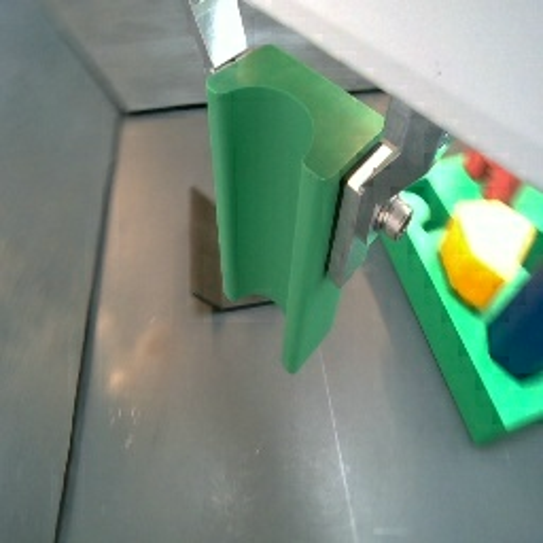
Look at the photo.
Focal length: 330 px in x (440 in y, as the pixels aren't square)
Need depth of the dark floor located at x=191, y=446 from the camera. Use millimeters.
312 mm
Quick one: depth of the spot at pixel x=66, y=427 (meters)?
0.308 m
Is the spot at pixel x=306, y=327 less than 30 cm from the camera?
yes
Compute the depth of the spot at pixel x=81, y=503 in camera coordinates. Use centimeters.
29.2 cm
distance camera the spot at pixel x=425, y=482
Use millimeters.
297 mm
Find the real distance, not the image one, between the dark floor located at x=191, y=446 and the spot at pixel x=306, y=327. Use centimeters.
20.5 cm
